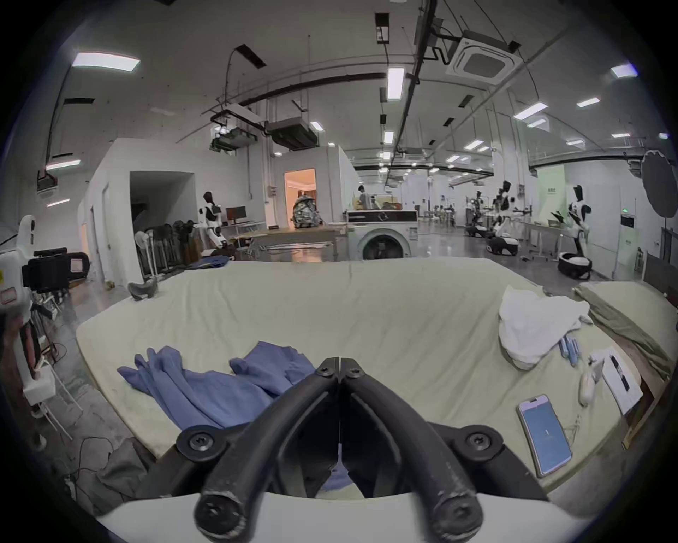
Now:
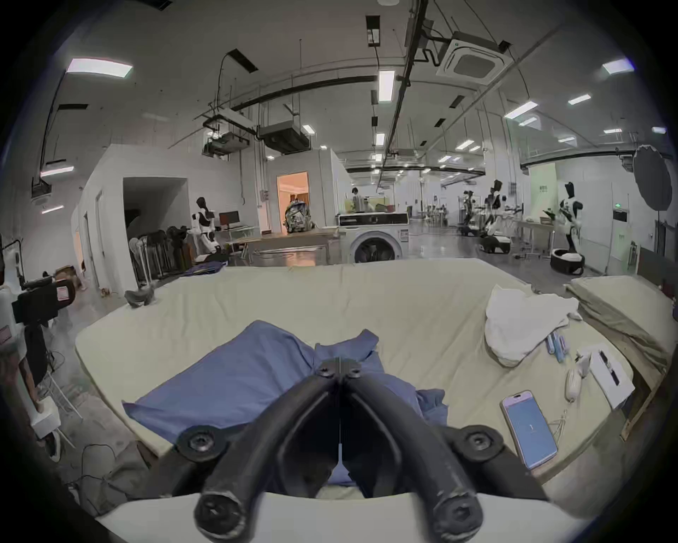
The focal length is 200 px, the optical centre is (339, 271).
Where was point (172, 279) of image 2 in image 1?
[177, 272]
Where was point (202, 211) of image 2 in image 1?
[209, 206]
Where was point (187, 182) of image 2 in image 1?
[194, 177]
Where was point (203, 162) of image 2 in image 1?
[211, 157]
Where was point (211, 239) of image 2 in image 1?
[217, 233]
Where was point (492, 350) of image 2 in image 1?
[508, 352]
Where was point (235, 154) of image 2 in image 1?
[243, 150]
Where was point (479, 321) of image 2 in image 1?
[492, 322]
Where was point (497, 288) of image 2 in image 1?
[510, 289]
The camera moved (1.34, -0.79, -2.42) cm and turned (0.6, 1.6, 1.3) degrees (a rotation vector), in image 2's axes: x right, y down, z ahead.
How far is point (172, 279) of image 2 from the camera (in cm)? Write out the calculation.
Same point in image 1: (177, 272)
Lens distortion: too large to triangulate
Estimated depth ≈ 342.7 cm
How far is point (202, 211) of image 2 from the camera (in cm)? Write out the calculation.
Same point in image 1: (209, 206)
Lens distortion: too large to triangulate
Estimated depth ≈ 335.0 cm
